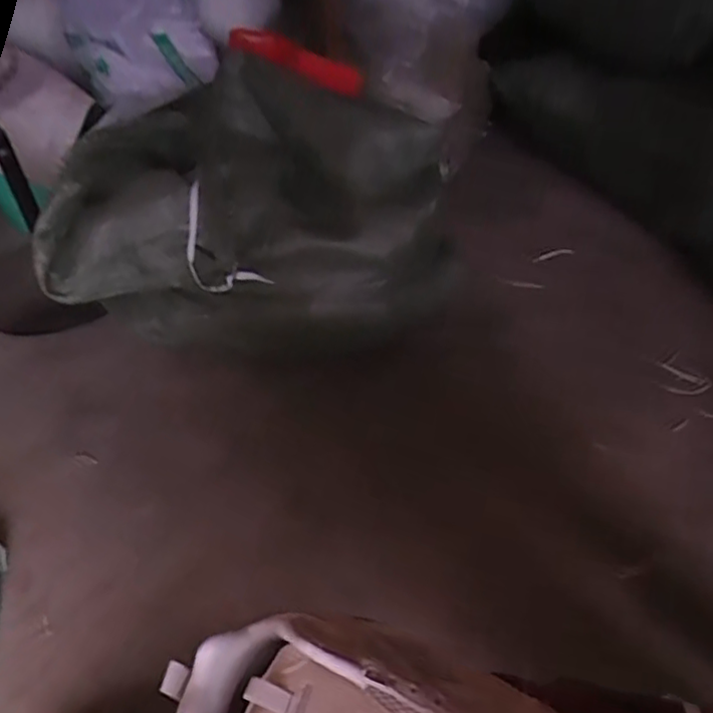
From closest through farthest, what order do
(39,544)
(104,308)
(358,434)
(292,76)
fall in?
(39,544) → (292,76) → (358,434) → (104,308)

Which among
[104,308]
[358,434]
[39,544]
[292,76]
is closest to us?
[39,544]

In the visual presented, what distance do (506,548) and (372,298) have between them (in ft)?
1.566

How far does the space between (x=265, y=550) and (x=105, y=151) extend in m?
0.709

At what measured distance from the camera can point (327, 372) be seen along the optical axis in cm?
121.0

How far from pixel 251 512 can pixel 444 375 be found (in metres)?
0.455

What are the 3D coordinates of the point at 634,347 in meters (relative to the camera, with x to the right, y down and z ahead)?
(0.568, -0.017, 1.305)

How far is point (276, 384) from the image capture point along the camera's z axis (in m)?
1.218

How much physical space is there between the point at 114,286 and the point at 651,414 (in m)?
0.991

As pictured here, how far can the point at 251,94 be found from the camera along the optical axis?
1198 millimetres

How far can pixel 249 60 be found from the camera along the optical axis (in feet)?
3.786

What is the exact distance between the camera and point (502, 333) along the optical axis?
1.283m

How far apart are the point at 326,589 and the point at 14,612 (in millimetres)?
464

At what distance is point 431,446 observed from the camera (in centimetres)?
121.8

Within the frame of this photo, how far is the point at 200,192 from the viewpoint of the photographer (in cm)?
105.9

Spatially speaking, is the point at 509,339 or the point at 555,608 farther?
the point at 509,339

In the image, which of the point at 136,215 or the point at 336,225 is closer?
the point at 136,215

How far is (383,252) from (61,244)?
55.4cm

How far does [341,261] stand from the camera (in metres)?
1.063

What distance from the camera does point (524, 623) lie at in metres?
0.880

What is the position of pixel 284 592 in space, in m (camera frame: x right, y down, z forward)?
(-0.115, 0.378, 1.019)

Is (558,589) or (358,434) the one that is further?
(358,434)

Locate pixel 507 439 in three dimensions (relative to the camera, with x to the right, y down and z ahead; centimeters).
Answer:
(28.1, 15.4, 118.4)
